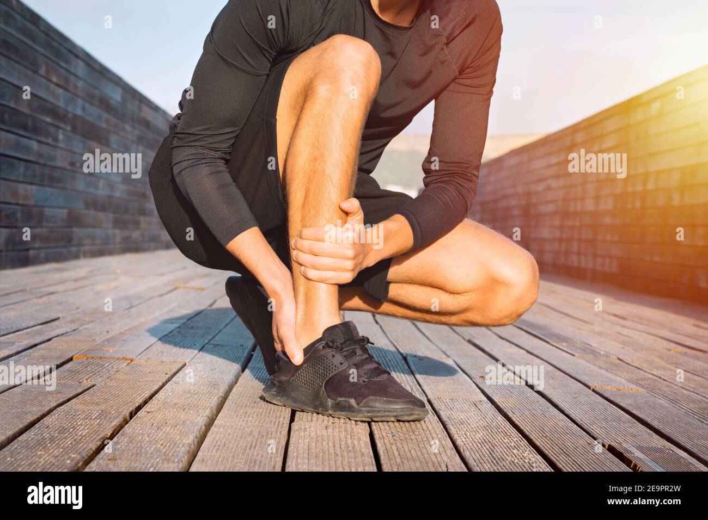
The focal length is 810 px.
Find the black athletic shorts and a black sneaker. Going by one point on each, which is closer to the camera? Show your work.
Black athletic shorts: at (260, 195), depth: about 147.7 cm
Black sneaker: at (342, 381), depth: about 126.4 cm
Depths: 126.4 < 147.7
Closer: black sneaker
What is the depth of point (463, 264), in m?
1.532
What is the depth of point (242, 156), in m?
1.461
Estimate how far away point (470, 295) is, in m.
1.555
